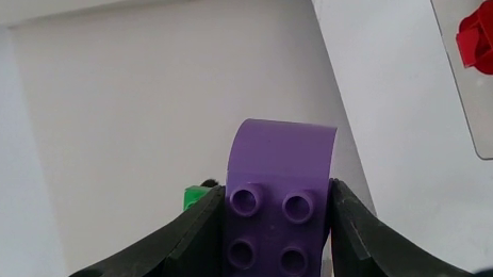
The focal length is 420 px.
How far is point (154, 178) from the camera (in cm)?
76.3
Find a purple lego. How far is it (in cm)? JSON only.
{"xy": [279, 161], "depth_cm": 12.6}
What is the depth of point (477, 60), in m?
0.384
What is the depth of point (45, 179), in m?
0.719
